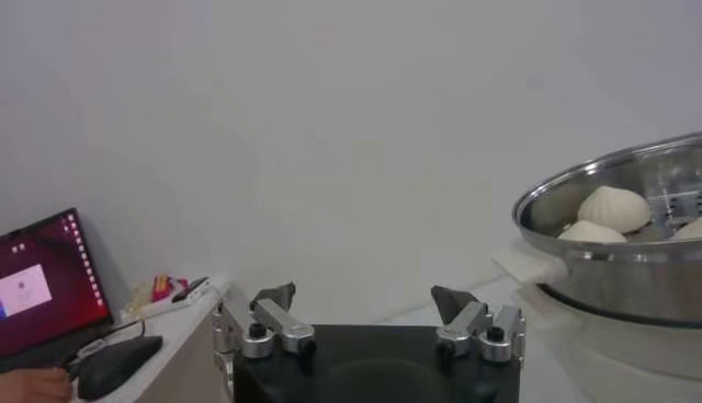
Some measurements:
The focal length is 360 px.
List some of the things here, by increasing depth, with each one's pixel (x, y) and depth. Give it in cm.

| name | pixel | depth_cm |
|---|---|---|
| metal steamer pot | [655, 278] | 27.7 |
| white steamed bun | [584, 231] | 38.6 |
| white steamed bun | [621, 210] | 43.3 |
| black computer mouse | [105, 370] | 44.1 |
| laptop | [54, 303] | 73.5 |

